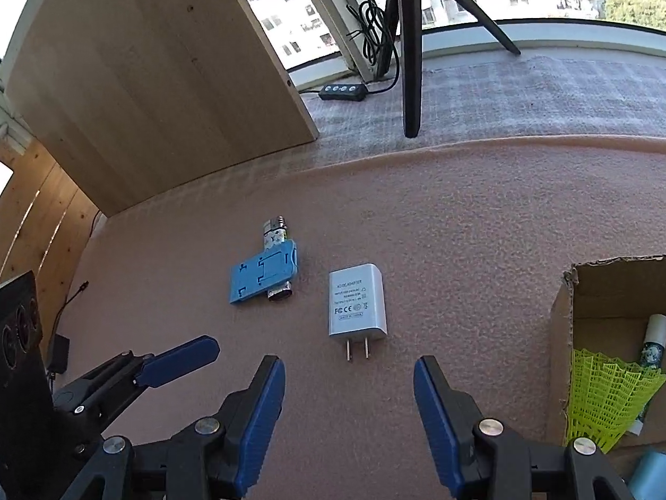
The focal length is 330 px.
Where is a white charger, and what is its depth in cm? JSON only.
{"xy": [356, 295], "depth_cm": 21.5}
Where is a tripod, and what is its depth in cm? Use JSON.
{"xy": [409, 5], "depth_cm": 20.7}
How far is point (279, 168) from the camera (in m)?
0.35
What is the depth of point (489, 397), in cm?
17.4
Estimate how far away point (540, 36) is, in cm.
26.7
